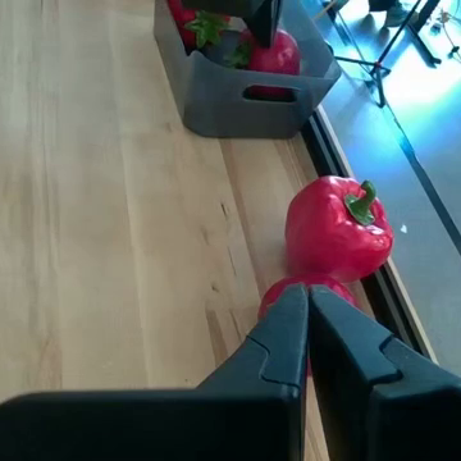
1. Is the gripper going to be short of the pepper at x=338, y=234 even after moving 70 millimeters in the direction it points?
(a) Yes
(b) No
(a) Yes
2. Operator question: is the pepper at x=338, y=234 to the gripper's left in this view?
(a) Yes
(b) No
(b) No
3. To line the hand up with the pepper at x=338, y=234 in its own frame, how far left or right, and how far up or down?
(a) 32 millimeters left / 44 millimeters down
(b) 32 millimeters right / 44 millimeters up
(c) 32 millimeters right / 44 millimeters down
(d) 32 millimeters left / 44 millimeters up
(c) 32 millimeters right / 44 millimeters down
